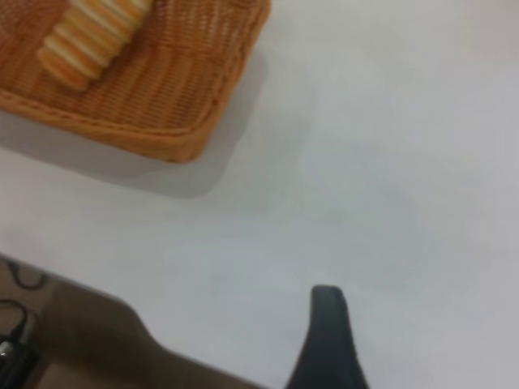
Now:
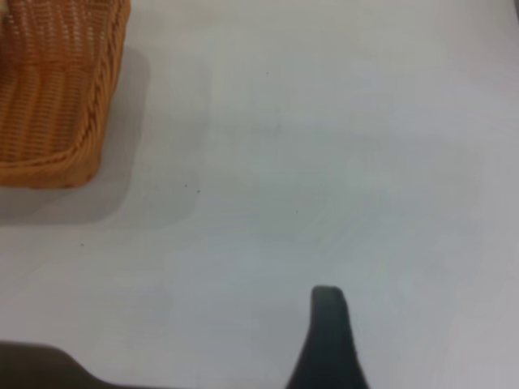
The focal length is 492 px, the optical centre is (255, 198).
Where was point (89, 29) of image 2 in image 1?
[225, 24]
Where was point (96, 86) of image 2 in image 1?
[224, 77]
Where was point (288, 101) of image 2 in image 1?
[392, 130]
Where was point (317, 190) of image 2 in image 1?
[401, 221]
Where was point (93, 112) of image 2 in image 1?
[216, 99]
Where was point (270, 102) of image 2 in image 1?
[374, 127]
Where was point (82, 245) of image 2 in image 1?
[171, 216]
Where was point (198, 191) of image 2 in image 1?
[286, 194]
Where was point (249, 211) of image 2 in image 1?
[330, 225]
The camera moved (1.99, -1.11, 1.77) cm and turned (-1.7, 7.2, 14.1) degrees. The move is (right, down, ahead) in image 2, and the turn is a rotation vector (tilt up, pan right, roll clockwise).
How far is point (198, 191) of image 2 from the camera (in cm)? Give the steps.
Match in image 1: (286, 194)
Lens distortion: small
Corrected for the turn = (286, 194) rotated by (1.7, -7.2, -14.1) degrees = (221, 180)
Shift in x = 221 − 198 = 23 px
Pixels from centre = 221 − 255 = -34 px
Depth = (focal length × move right − pixels from centre × move ahead) / shift = (492 × 1.99 − (-34) × 1.77) / 23 = (979.08 − (-60.18)) / 23 = 1039.26 / 23 = 45.2 cm
